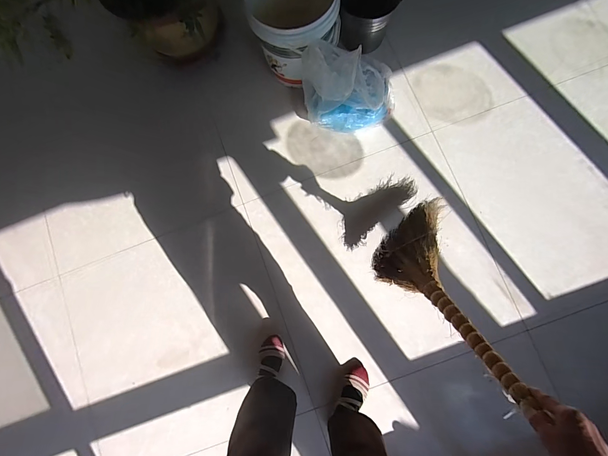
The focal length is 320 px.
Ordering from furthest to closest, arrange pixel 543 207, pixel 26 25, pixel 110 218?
pixel 110 218, pixel 543 207, pixel 26 25

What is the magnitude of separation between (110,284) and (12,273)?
43.5 centimetres

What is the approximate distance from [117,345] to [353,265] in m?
1.026

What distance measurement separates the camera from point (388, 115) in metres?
1.283

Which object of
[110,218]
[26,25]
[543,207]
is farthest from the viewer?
[110,218]

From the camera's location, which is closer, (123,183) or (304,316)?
(304,316)

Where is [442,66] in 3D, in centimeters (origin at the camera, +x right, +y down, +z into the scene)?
(57.9, -67.5, 132.0)

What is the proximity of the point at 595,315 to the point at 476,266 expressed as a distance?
0.674 meters

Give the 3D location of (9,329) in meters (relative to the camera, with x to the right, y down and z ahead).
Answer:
(-1.246, 0.430, 1.337)

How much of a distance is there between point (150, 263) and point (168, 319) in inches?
9.63

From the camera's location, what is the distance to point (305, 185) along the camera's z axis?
127.2 cm

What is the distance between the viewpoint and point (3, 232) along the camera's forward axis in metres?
1.400

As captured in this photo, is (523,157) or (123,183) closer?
(523,157)

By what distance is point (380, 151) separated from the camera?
1259 millimetres

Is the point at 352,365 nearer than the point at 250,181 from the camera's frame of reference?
Yes

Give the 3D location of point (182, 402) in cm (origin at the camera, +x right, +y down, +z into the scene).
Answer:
(-47.5, 68.3, 123.4)

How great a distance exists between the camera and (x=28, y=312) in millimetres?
1347

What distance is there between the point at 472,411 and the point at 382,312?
1.864ft

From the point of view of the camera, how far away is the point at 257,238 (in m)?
1.261

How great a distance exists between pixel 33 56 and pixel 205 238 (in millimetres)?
793

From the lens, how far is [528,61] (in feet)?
4.472

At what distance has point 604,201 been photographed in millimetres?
1160

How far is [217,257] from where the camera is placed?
1.272 m
